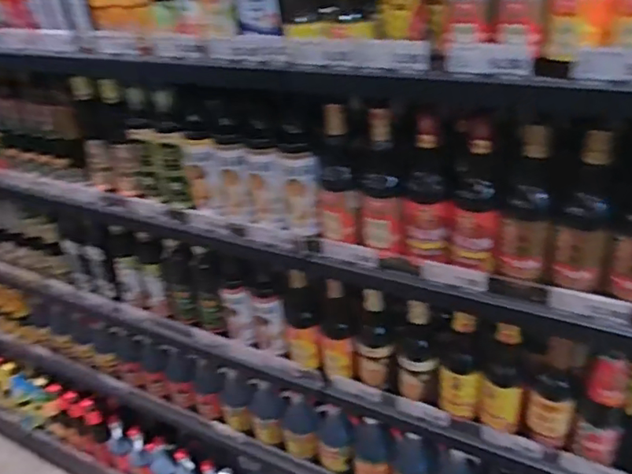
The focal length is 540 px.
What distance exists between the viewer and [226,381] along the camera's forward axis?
4.087ft

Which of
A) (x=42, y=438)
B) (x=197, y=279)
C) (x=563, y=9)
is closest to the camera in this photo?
(x=563, y=9)

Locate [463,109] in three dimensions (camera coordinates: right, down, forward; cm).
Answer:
(19.6, -16.9, 71.7)

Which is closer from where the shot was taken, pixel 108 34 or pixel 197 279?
pixel 108 34

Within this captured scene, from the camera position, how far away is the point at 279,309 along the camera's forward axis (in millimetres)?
1024

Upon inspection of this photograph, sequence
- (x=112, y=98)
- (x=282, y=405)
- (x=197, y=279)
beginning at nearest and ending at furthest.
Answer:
(x=112, y=98)
(x=197, y=279)
(x=282, y=405)

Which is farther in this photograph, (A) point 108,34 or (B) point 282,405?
(B) point 282,405

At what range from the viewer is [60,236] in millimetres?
1277

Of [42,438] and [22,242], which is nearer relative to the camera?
[22,242]

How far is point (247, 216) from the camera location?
2.971ft

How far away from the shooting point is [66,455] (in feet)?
5.919

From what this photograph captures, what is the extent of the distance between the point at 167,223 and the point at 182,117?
0.216m

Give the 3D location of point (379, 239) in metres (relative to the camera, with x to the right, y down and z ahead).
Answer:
(0.095, 0.004, 0.802)

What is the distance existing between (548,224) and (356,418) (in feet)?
1.979

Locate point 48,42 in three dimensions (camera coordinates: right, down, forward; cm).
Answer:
(-45.6, -33.2, 94.3)

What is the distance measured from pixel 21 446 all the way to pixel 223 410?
3.284ft

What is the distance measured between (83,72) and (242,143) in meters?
0.336

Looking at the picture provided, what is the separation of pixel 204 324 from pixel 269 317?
0.182 metres

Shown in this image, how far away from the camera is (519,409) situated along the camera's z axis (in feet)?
2.748

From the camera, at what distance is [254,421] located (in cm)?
125.0

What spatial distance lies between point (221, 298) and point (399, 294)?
0.373 m

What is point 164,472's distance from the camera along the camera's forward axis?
1521 millimetres

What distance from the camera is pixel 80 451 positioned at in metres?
1.747
